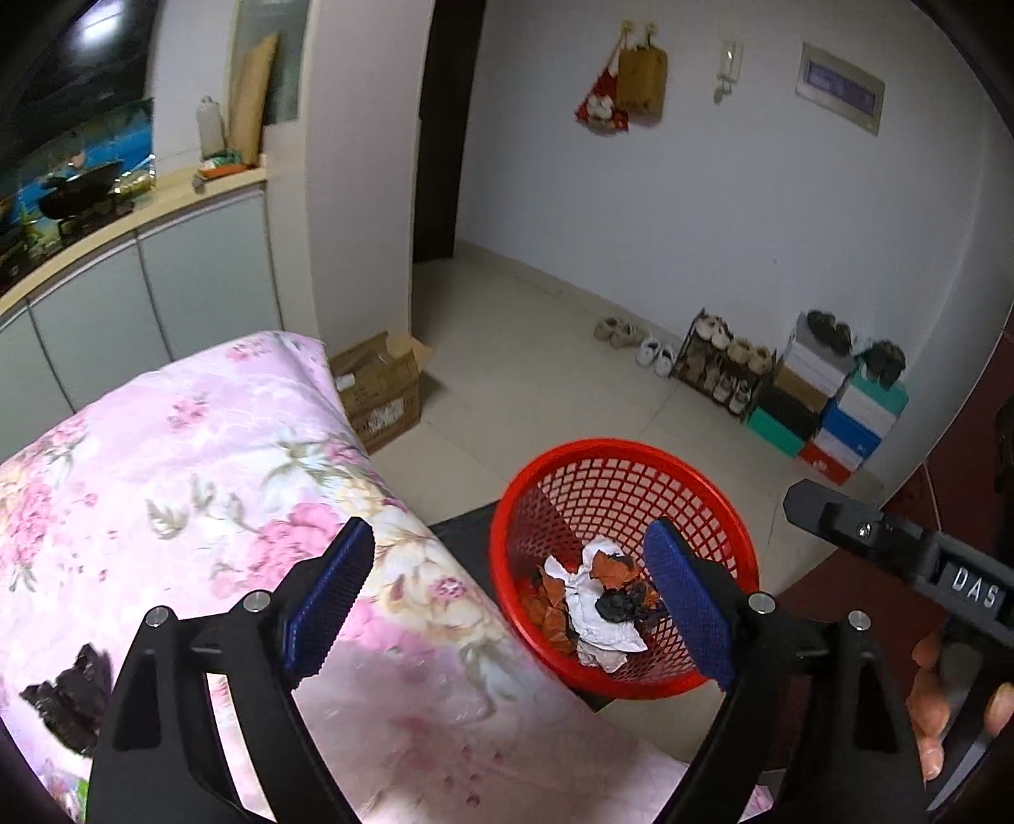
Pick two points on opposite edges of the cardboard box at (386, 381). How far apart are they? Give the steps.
Physical span ~ 30.2 cm
Opposite edges: (366, 340), (410, 429)
Span in the image = sqrt((410 - 366)**2 + (429 - 340)**2) = 99 px
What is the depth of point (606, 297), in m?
1.93
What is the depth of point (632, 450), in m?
0.32
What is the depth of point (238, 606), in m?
0.06
